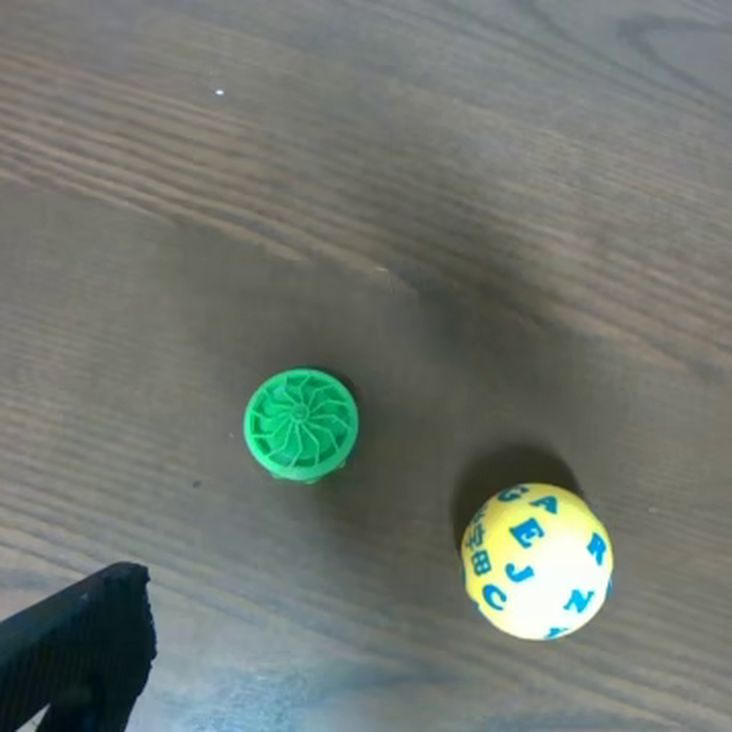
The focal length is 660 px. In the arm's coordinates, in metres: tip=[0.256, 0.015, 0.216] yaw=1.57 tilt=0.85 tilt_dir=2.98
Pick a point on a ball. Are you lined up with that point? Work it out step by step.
Ball: at (537, 545)
Where the gripper would land if lowered vertically: (365, 622)
Error right in the image ≈ 0.063 m
Error up in the image ≈ 0.029 m
Image right, in the arm's axes = (cos(yaw), sin(yaw)) = (cos(1.57), sin(1.57)) = (0.001, 1.000)
Image up, in the arm's axes = (-sin(yaw), cos(yaw)) = (-1.000, 0.001)
Move = error right · image right + error up · image up = 0.063 · (0.001, 1.000) + 0.029 · (-1.000, 0.001) = (-0.029, 0.063) m
Goal = tip + move = (0.256, 0.015) + (-0.029, 0.063) = (0.227, 0.078) m
Distance to move = √((-0.029)² + 0.063²) = 0.069 m
Lined up (within 0.02 m)? 0.069 ≥ 0.02, so no
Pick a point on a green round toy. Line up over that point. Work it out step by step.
Green round toy: at (301, 409)
Where the gripper would land if lowered vertically: (365, 622)
Error right in the image ≈ -0.036 m
Error up in the image ≈ 0.091 m
Image right, in the arm's axes = (cos(yaw), sin(yaw)) = (cos(1.57), sin(1.57)) = (0.001, 1.000)
Image up, in the arm's axes = (-sin(yaw), cos(yaw)) = (-1.000, 0.001)
Move = error right · image right + error up · image up = -0.036 · (0.001, 1.000) + 0.091 · (-1.000, 0.001) = (-0.091, -0.036) m
Goal = tip + move = (0.256, 0.015) + (-0.091, -0.036) = (0.165, -0.021) m
Distance to move = √((-0.091)² + (-0.036)²) = 0.098 m
Lined up already (within 0.02 m)? 0.098 ≥ 0.02, so no
